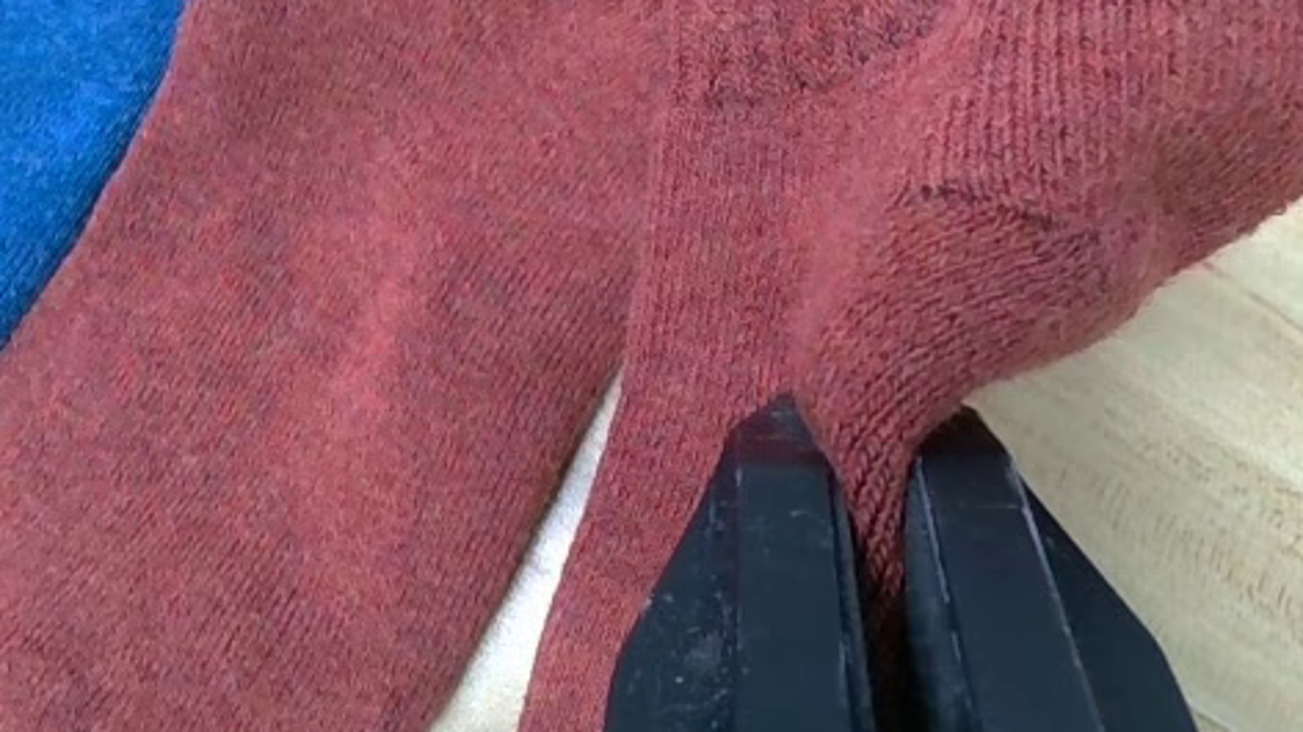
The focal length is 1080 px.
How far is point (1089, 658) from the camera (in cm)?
6.4
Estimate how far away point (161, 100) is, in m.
0.154
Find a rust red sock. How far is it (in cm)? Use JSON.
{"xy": [189, 578], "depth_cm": 14.0}
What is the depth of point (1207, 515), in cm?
14.9
